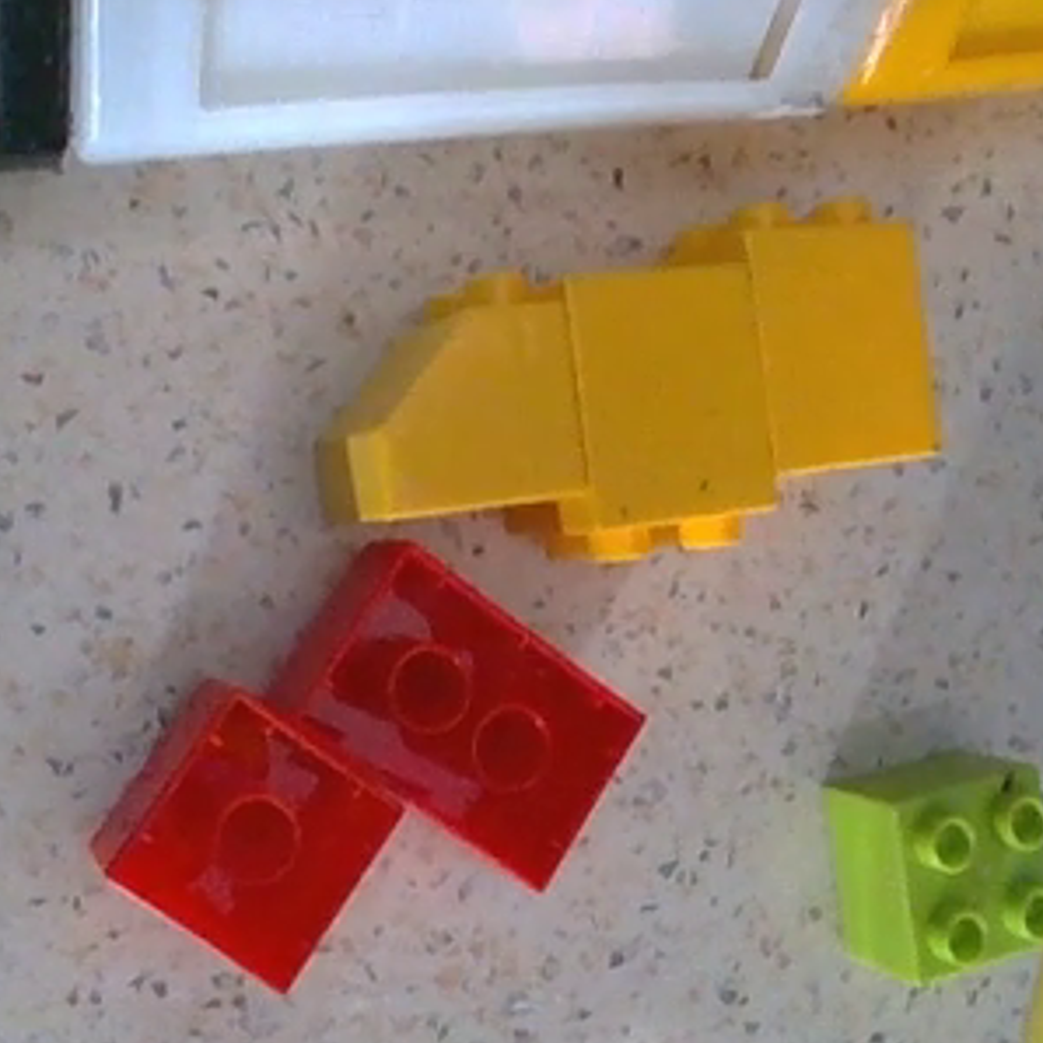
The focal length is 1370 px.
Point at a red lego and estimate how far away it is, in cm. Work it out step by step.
Position in the image: (414, 673)
Endpoints: (322, 614), (597, 801)
Apparent span = sqrt((597 - 322)^2 + (801 - 614)^2) = 333 px
Actual span: about 5.0 cm
Depth = focal length * actual span / apparent span = 1370 * 5.0 / 333 = 20.6 cm
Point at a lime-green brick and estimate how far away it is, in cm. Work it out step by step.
Position in the image: (943, 859)
Endpoints: (930, 758), (958, 970)
Apparent span = sqrt((958 - 930)^2 + (970 - 758)^2) = 214 px
Actual span: about 3.6 cm
Depth = focal length * actual span / apparent span = 1370 * 3.6 / 214 = 23.0 cm
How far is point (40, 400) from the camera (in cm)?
20.8
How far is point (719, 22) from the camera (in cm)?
20.0
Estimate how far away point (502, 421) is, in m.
0.197
